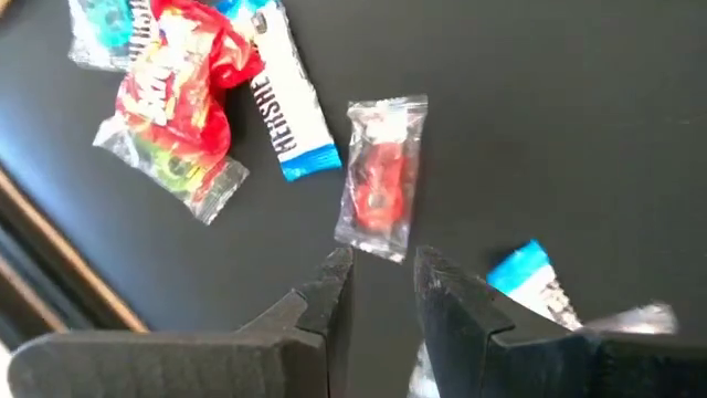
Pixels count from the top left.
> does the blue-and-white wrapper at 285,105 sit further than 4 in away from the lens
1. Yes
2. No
1. Yes
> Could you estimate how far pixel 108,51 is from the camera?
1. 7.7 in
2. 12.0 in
1. 7.7 in
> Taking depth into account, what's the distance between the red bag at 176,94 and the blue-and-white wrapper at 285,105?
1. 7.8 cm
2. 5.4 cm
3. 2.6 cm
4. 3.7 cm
2. 5.4 cm
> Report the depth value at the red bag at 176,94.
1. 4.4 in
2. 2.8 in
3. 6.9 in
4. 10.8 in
3. 6.9 in
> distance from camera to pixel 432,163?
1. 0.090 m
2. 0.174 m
2. 0.174 m
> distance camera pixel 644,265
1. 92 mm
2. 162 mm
2. 162 mm
